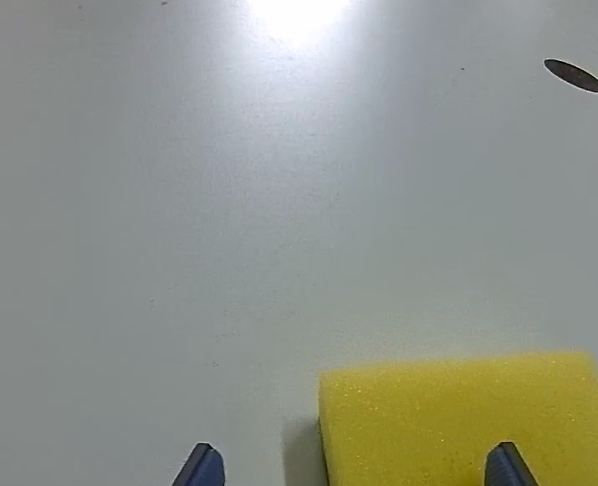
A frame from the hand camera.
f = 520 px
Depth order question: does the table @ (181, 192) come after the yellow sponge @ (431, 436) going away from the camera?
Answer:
Yes
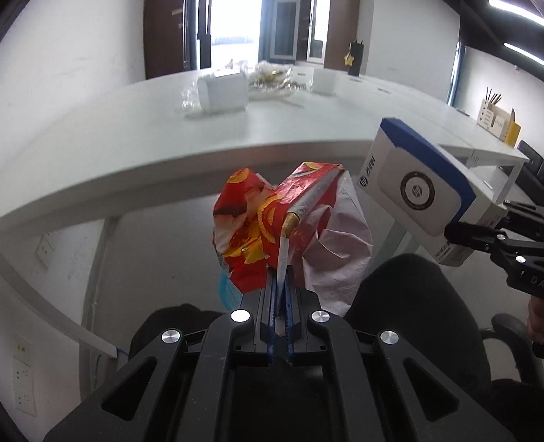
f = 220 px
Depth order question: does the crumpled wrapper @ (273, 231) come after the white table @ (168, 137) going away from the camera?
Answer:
No
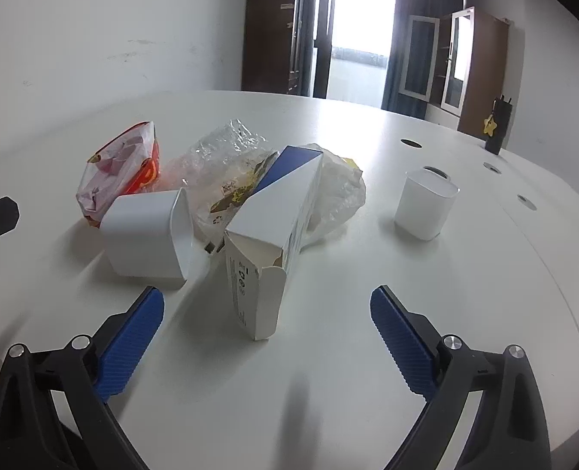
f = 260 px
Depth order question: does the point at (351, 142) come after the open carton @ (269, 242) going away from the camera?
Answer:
Yes
